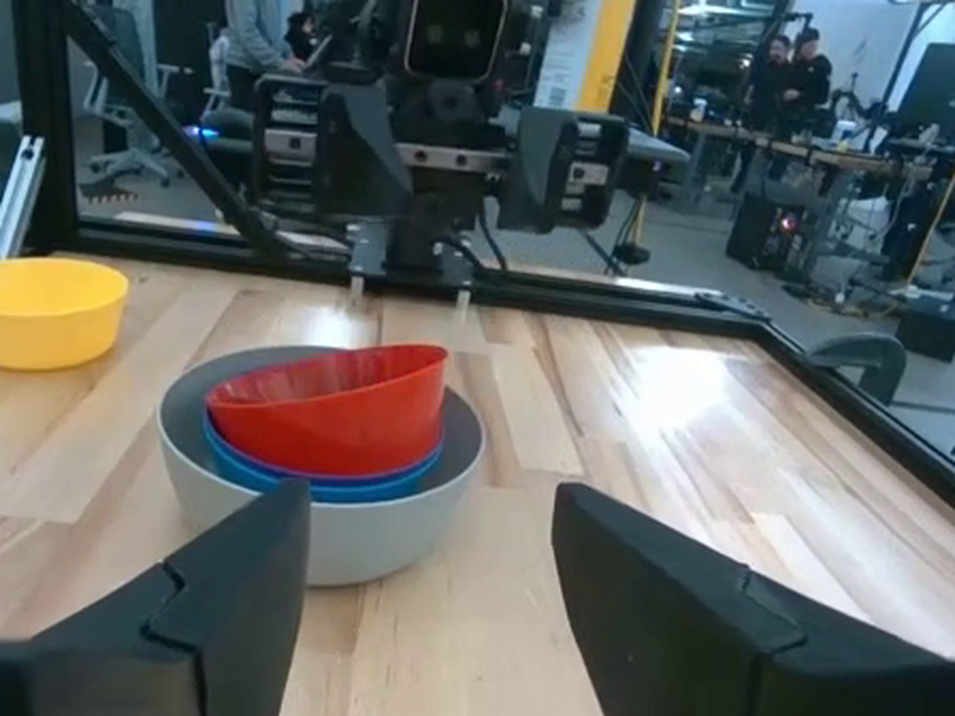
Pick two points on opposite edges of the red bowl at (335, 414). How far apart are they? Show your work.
Physical size ≈ 9.8 cm
Opposite edges: (218, 426), (441, 404)
Size in pixels = sqrt((441 - 218)^2 + (426 - 404)^2) = 224 px
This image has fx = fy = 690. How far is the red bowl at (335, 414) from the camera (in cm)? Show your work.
Depth = focal length * physical size / size in pixels = 690 * 9.8 / 224 = 30.2 cm
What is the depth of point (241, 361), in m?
0.38
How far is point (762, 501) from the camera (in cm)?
43.0
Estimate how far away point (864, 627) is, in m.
0.06
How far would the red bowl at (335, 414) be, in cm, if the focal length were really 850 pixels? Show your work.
Depth = focal length * physical size / size in pixels = 850 * 9.8 / 224 = 37.2 cm
